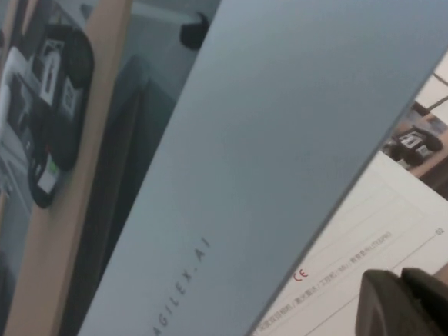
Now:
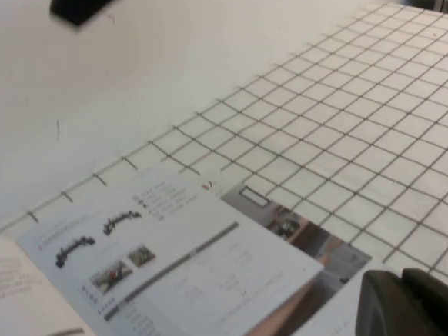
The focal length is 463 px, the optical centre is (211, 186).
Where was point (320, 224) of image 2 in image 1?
out of view
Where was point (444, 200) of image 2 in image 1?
out of view
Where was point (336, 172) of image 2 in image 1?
out of view
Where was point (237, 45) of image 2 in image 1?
out of view
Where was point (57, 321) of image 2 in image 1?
out of view
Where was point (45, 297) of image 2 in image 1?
out of view
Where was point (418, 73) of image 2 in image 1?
out of view
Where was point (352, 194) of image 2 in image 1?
out of view
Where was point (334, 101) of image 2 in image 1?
out of view
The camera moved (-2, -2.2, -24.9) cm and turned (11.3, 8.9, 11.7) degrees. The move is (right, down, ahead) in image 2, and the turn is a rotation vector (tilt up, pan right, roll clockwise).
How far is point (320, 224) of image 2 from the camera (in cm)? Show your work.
Match in image 1: out of view, so can't triangulate
Depth ≈ 53.1 cm
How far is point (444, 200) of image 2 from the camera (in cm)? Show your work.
Match in image 1: out of view, so can't triangulate
Depth ≈ 54.5 cm
